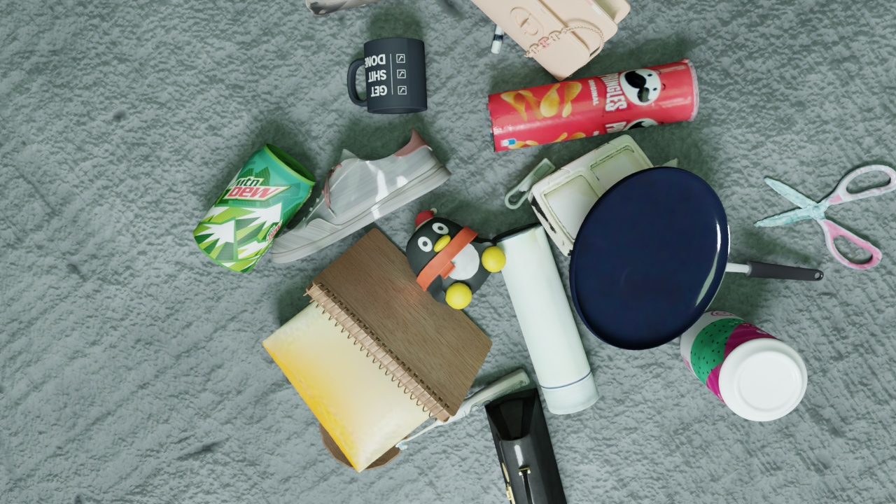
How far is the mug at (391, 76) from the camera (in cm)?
76.3
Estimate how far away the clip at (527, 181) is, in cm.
78.4
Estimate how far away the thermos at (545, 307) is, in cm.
78.5
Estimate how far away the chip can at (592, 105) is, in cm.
74.7
